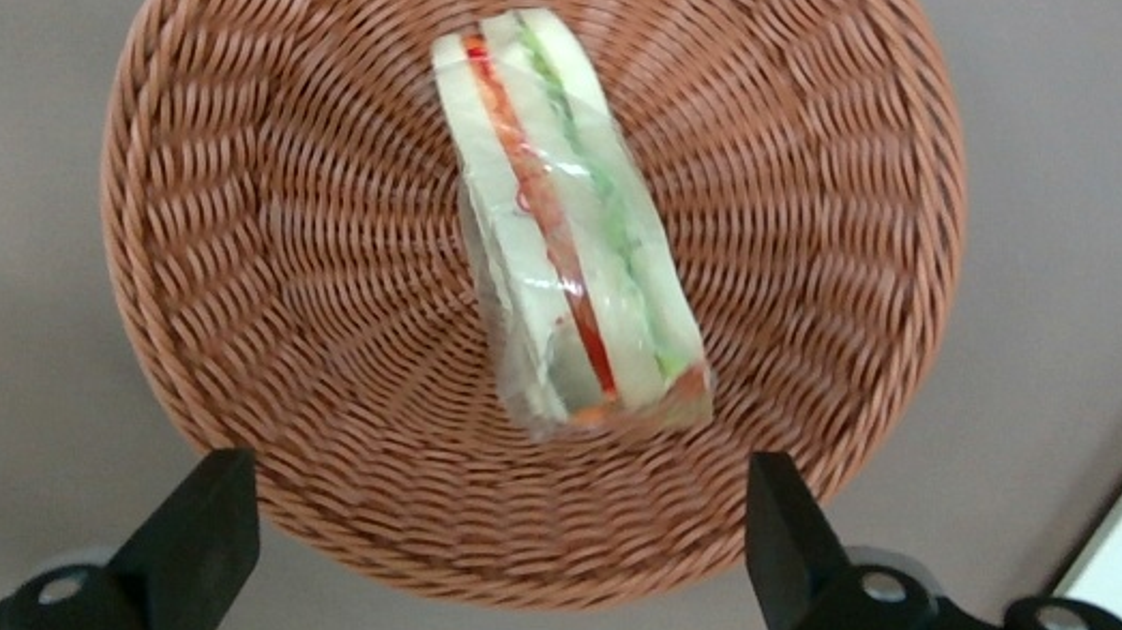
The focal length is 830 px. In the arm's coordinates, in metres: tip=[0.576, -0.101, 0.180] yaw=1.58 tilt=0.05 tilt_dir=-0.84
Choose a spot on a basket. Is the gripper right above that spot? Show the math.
Basket: at (264, 101)
Where the gripper would land: (531, 351)
Gap right in the picture ≈ -0.107 m
Gap up in the picture ≈ 0.059 m
Picture right, in the arm's axes = (cos(yaw), sin(yaw)) = (cos(1.58), sin(1.58)) = (-0.009, 1.000)
Picture up, in the arm's axes = (-sin(yaw), cos(yaw)) = (-1.000, -0.009)
Move = gap right × picture right + gap up × picture up = -0.107 × (-0.009, 1.000) + 0.059 × (-1.000, -0.009) = (-0.058, -0.108) m
Target = tip + move = (0.576, -0.101) + (-0.058, -0.108) = (0.518, -0.209) m
Distance to move = √((-0.058)² + (-0.108)²) = 0.123 m
Lined up (within 0.02 m)? 0.123 ≥ 0.02, so no
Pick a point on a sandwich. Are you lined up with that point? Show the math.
Sandwich: at (565, 230)
Where the gripper would land: (531, 351)
Gap right in the picture ≈ 0.009 m
Gap up in the picture ≈ 0.028 m
Picture right, in the arm's axes = (cos(yaw), sin(yaw)) = (cos(1.58), sin(1.58)) = (-0.009, 1.000)
Picture up, in the arm's axes = (-sin(yaw), cos(yaw)) = (-1.000, -0.009)
Move = gap right × picture right + gap up × picture up = 0.009 × (-0.009, 1.000) + 0.028 × (-1.000, -0.009) = (-0.028, 0.009) m
Target = tip + move = (0.576, -0.101) + (-0.028, 0.009) = (0.548, -0.092) m
Distance to move = √((-0.028)² + 0.009²) = 0.029 m
Lined up (within 0.02 m)? 0.029 ≥ 0.02, so no
